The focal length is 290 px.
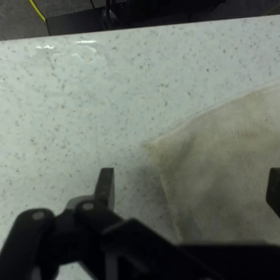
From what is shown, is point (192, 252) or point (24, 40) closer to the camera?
point (192, 252)

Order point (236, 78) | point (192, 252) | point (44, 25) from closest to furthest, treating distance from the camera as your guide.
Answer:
point (192, 252)
point (236, 78)
point (44, 25)

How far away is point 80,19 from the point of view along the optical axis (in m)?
0.955

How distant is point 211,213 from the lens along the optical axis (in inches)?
8.30

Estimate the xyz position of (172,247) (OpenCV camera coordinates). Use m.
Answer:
(0.010, 0.032, 0.086)

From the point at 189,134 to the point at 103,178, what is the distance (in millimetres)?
83

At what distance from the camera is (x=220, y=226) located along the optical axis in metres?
0.213

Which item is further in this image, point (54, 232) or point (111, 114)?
point (111, 114)

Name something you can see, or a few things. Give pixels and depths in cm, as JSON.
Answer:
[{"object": "desk", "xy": [20, 128], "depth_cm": 18.7}, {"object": "towel", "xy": [242, 171], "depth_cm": 20.9}]

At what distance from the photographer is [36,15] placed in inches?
39.59

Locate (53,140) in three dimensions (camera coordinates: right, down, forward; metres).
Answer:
(-0.058, 0.000, 0.191)

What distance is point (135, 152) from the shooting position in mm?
199

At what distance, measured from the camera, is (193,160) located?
0.204 metres

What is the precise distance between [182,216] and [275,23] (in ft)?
0.489

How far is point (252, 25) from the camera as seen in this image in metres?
0.195

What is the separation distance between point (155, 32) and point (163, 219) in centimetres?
13.1

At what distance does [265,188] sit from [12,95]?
189 millimetres

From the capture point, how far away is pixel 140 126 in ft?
0.644
